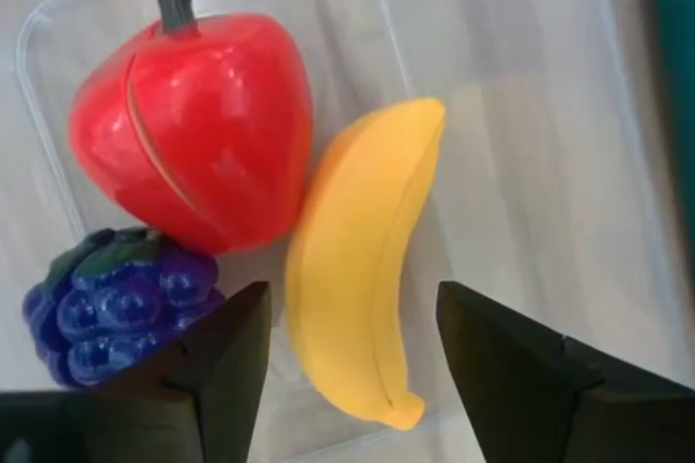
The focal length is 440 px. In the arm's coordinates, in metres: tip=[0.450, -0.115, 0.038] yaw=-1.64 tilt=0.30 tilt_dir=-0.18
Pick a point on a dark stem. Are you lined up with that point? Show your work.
Dark stem: at (175, 4)
Spot straight below the gripper: (353, 296)
Error right in the image ≈ -0.042 m
Error up in the image ≈ 0.070 m
Image right, in the arm's axes = (cos(yaw), sin(yaw)) = (cos(-1.64), sin(-1.64)) = (-0.069, -0.998)
Image up, in the arm's axes = (-sin(yaw), cos(yaw)) = (0.998, -0.069)
Move = error right · image right + error up · image up = -0.042 · (-0.069, -0.998) + 0.070 · (0.998, -0.069) = (0.073, 0.037) m
Goal = tip + move = (0.450, -0.115) + (0.073, 0.037) = (0.523, -0.078) m
Length of the move = √(0.073² + 0.037²) = 0.082 m
Lined up (within 0.02 m)? 0.082 ≥ 0.02, so no
